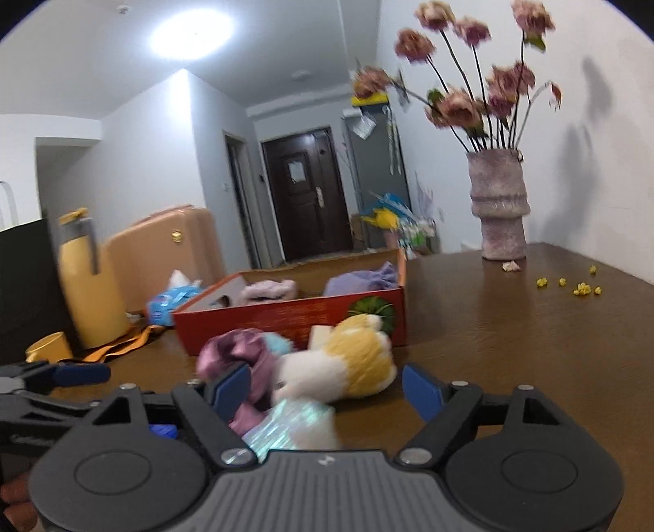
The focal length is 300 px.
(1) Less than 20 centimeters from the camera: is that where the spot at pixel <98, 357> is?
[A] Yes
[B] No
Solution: B
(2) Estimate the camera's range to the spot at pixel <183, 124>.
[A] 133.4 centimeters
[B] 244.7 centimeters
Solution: B
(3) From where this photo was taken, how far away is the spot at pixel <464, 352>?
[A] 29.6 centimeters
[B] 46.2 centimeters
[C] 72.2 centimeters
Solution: A
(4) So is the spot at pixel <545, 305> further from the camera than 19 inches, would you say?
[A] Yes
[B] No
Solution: B
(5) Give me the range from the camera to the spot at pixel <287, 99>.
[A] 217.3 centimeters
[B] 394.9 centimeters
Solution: B
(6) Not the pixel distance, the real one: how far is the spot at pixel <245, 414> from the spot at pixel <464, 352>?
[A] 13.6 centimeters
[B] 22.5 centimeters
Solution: B
